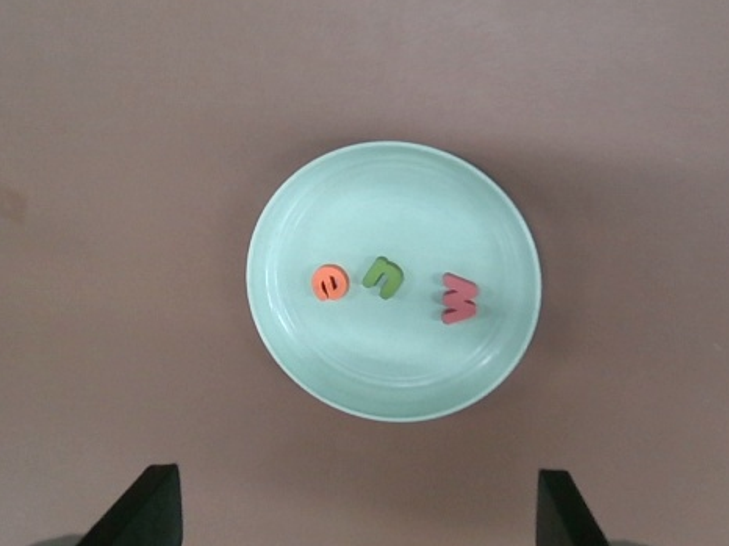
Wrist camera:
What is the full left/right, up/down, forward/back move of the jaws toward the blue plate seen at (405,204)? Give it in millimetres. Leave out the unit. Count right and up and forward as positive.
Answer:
+14, +69, +253
